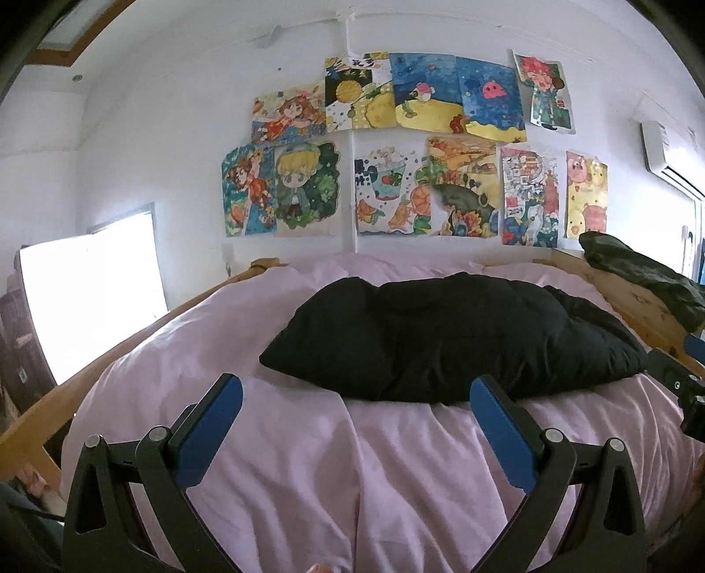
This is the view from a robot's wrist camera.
The front-to-back separation from the pink bed cover seen at (352,462) back to the puffy black garment seen at (449,334) is 8 centimeters.
By my estimate, the spot at pixel (440,502) is 15 centimeters from the camera.
Between the spot at pixel (350,314) and the spot at pixel (398,505), the object deeper in the scene is the spot at pixel (350,314).
In this photo, of the spot at pixel (379,322) and the spot at pixel (140,302), the more distant one is the spot at pixel (140,302).
The Euclidean distance from the puffy black garment seen at (449,334) to the spot at pixel (140,302) measures 169 centimeters.
The distance between the lens and the spot at pixel (473,470) is 17 centimeters.
The z-distance from the camera to the spot at pixel (205,404) is 8 centimeters.
